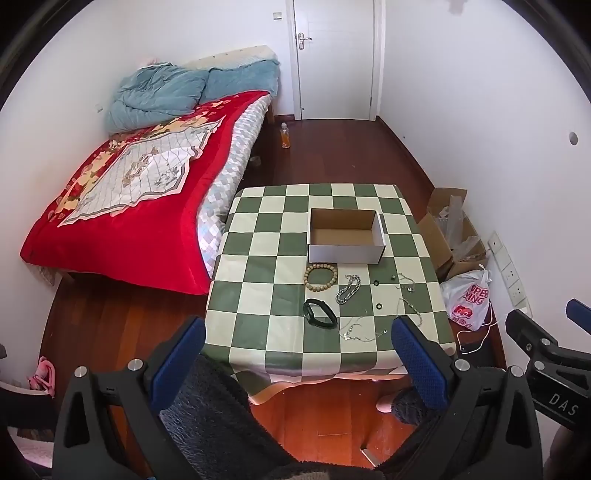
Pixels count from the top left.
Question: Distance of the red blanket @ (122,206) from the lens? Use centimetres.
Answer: The depth of the red blanket @ (122,206) is 68.8 centimetres.

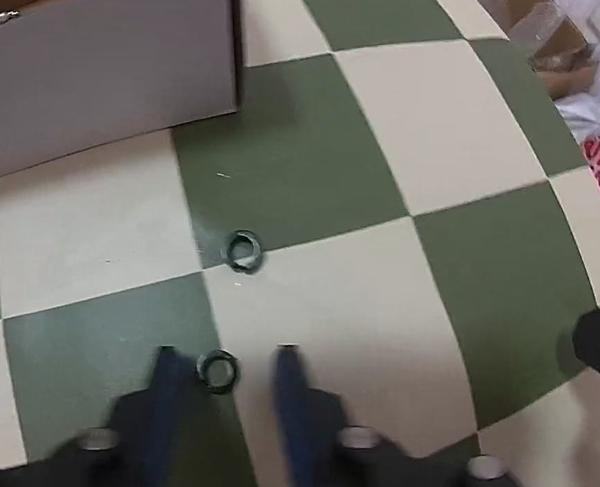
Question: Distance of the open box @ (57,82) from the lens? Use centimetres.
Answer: The depth of the open box @ (57,82) is 10.9 centimetres.

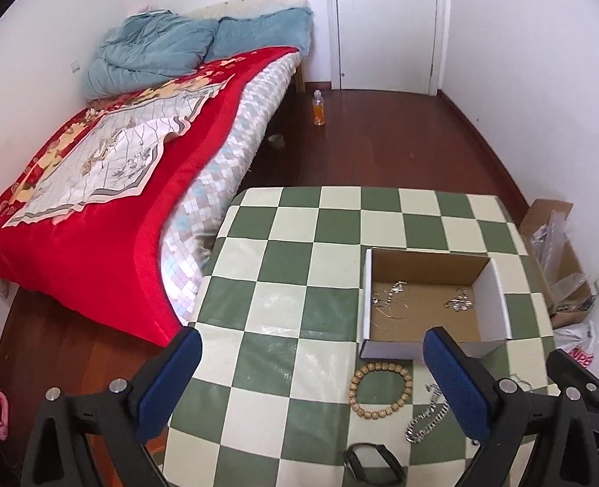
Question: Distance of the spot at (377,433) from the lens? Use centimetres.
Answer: The depth of the spot at (377,433) is 24.7 centimetres.

